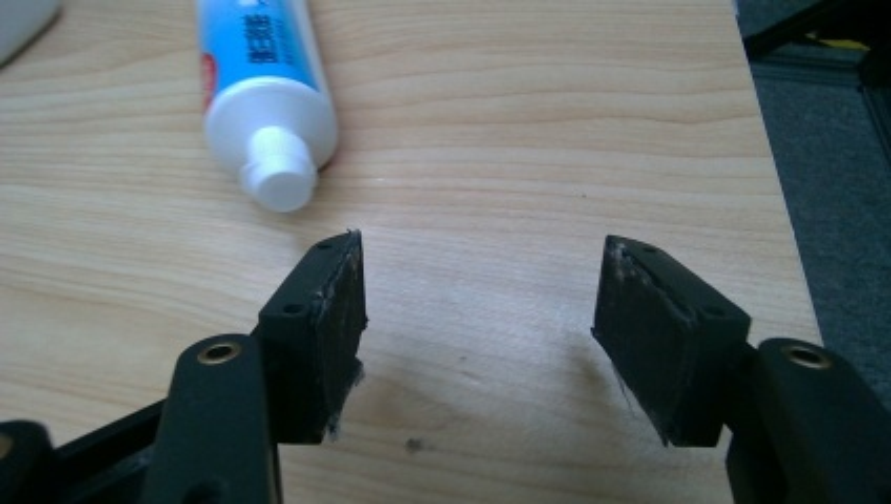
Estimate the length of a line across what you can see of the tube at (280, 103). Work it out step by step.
Actual size ≈ 3.4 cm
Endpoints: (207, 108), (331, 100)
Apparent size = √((331 − 207)² + (108 − 100)²) = 124 px
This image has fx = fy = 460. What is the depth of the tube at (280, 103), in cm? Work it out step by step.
Distance from the camera = focal length × actual size ÷ apparent size = 460 × 3.4 ÷ 124 = 12.6 cm
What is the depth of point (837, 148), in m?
1.052
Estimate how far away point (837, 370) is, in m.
0.062
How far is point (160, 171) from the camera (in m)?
0.162
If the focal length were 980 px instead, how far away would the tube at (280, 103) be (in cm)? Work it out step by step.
Distance from the camera = focal length × actual size ÷ apparent size = 980 × 3.4 ÷ 124 = 26.9 cm
